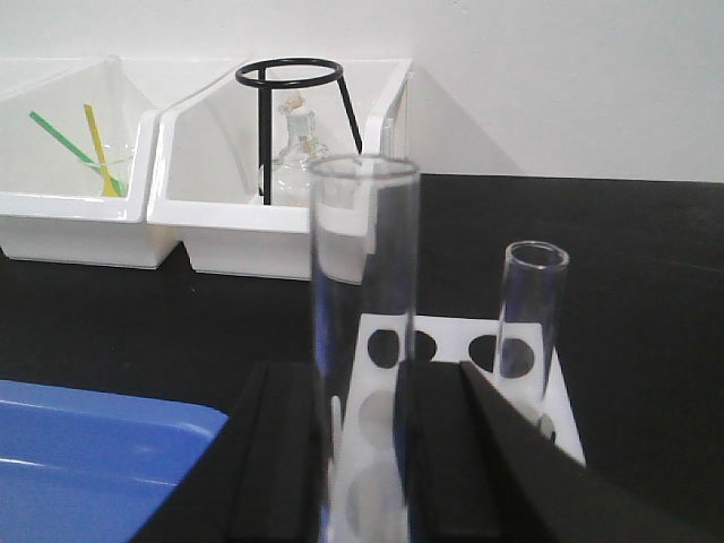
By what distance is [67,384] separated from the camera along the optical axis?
0.322 metres

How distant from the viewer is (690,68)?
481 mm

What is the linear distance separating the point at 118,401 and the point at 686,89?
1.651 feet

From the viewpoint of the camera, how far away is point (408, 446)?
9.3cm

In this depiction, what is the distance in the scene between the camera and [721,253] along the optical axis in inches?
16.47

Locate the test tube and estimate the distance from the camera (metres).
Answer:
(365, 249), 0.092 metres

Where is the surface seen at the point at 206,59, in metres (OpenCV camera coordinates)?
(-0.150, -0.192, 0.555)

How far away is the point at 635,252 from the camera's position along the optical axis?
16.74 inches

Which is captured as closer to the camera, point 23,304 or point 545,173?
point 23,304

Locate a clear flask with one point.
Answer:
[298, 157]

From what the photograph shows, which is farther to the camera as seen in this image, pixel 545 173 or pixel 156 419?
pixel 545 173

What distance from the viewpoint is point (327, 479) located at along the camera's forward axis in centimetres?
10.1

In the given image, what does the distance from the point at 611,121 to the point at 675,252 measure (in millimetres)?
152

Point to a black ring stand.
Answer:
(264, 136)

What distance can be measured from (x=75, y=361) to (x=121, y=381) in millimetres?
40

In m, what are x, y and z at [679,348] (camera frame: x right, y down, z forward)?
(0.187, 0.055, 0.331)

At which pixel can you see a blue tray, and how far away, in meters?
(102, 451), 0.260 meters

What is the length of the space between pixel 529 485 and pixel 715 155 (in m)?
0.551

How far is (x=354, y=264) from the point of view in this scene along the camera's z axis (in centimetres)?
9.3

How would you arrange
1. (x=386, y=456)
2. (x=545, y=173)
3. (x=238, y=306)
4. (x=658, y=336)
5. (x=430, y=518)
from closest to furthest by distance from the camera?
(x=430, y=518)
(x=386, y=456)
(x=658, y=336)
(x=238, y=306)
(x=545, y=173)

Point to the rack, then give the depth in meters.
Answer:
[453,346], 0.192 meters

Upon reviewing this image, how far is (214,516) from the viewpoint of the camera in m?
0.069
